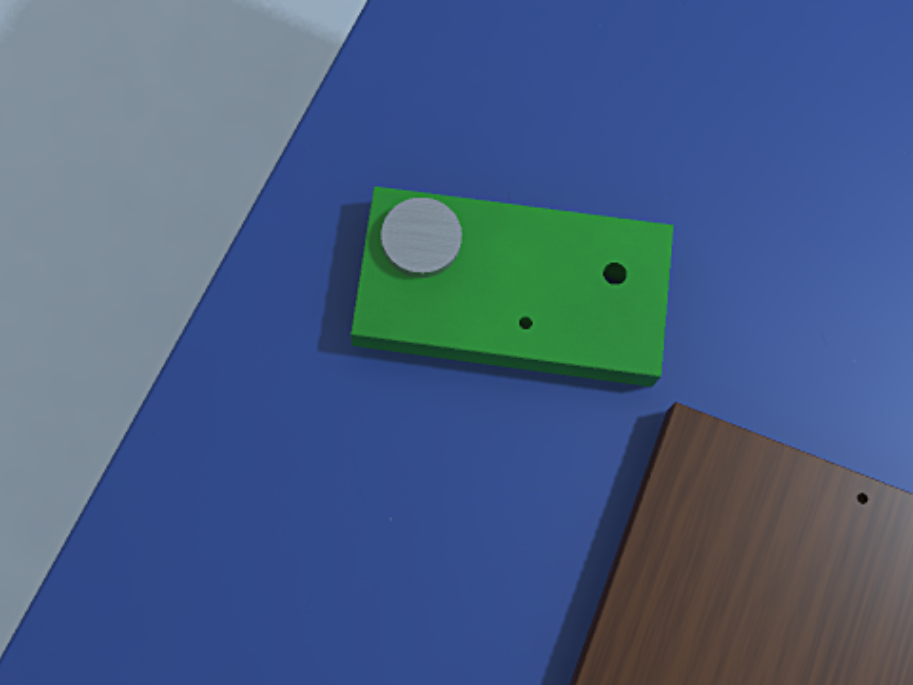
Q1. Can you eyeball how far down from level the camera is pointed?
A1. 73°

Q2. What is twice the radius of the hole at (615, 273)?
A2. 0.01 meters

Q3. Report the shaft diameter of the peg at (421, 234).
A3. 0.04 meters

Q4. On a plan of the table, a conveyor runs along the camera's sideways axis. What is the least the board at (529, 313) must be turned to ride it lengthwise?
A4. 7°

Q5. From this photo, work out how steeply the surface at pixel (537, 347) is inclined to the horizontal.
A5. 1°

